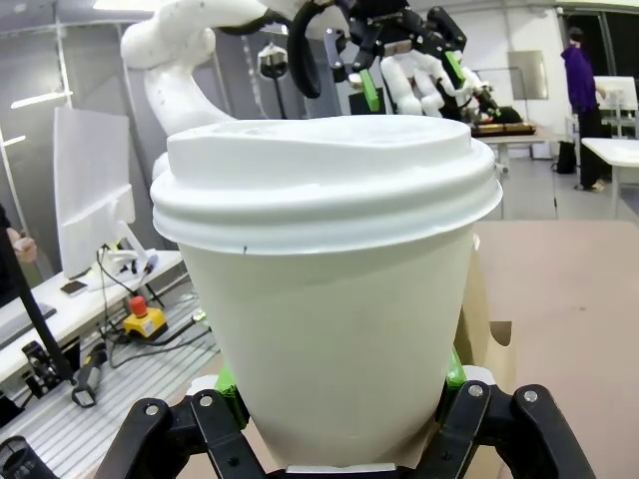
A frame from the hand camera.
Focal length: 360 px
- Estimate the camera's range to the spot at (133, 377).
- Around 0.643 m
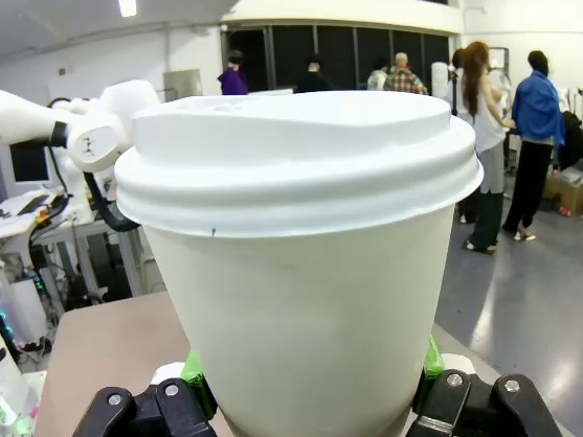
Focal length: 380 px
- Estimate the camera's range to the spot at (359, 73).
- Around 6.255 m
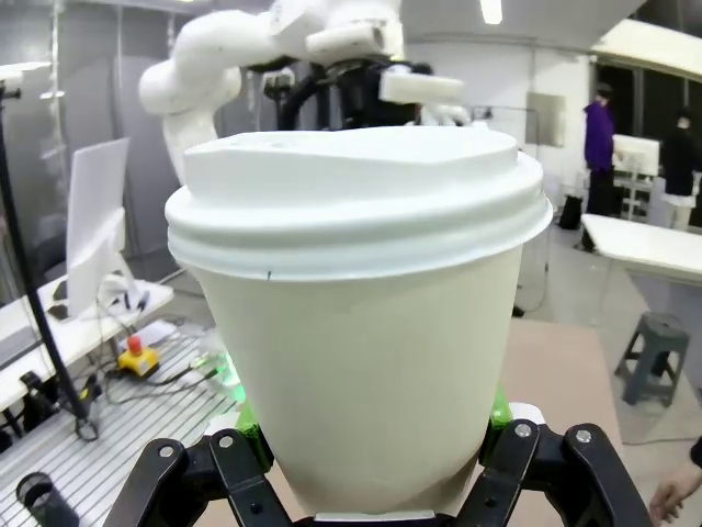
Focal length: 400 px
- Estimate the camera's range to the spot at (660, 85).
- Around 3.951 m
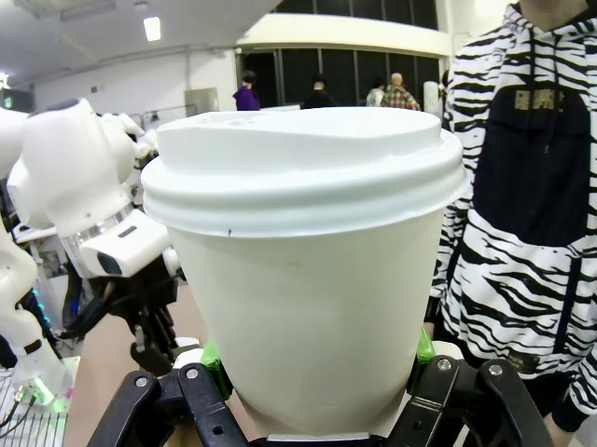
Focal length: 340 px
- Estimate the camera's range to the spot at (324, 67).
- Around 5.881 m
